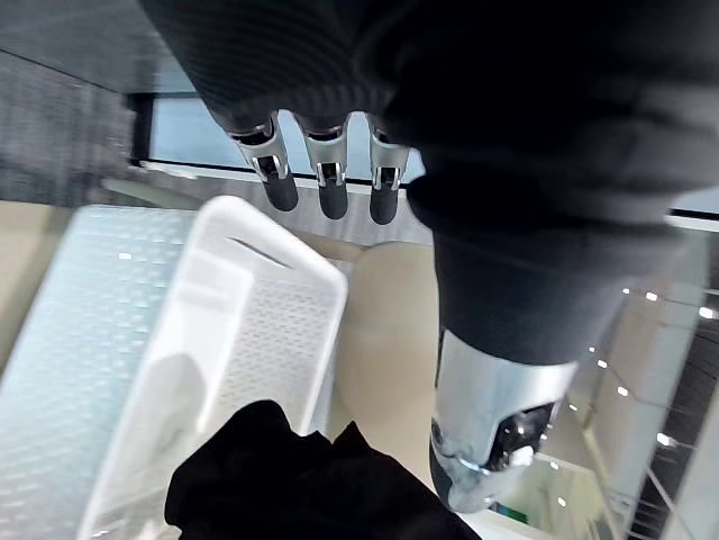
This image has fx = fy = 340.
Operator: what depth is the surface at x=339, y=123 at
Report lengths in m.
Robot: 0.132
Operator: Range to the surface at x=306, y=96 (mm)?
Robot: 70
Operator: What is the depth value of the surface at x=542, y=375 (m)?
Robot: 0.063
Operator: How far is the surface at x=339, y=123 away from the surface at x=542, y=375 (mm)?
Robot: 114
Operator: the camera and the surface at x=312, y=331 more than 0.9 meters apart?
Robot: no
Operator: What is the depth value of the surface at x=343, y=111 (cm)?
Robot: 7.4
